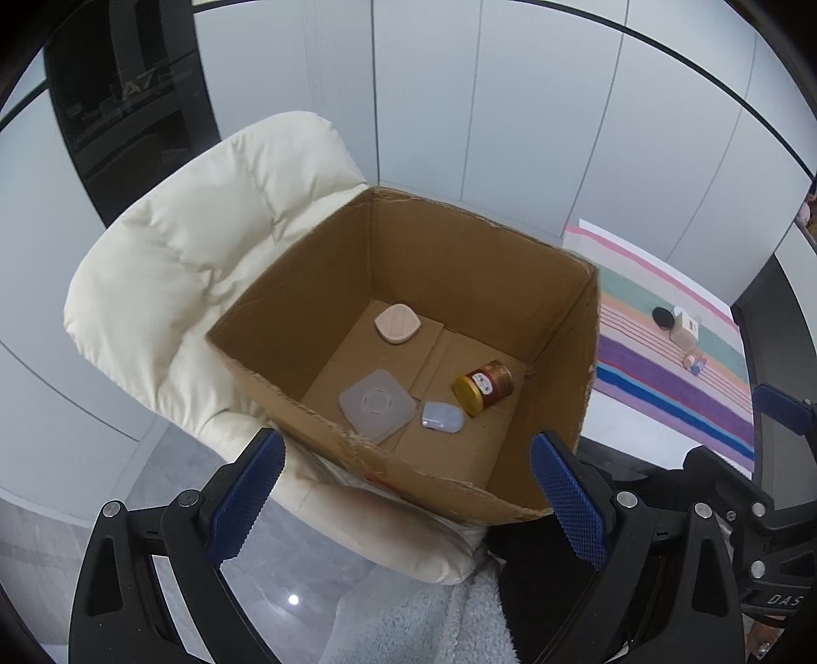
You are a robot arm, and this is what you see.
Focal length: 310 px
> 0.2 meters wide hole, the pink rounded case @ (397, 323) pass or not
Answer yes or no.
Yes
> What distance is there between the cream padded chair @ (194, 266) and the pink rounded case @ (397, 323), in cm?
31 centimeters
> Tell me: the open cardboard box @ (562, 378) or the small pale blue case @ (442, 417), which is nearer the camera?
The open cardboard box
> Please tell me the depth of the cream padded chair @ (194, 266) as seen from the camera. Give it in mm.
335 millimeters
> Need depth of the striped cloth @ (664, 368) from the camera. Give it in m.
0.42 meters
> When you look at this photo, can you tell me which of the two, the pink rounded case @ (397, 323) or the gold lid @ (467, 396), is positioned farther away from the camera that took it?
The pink rounded case
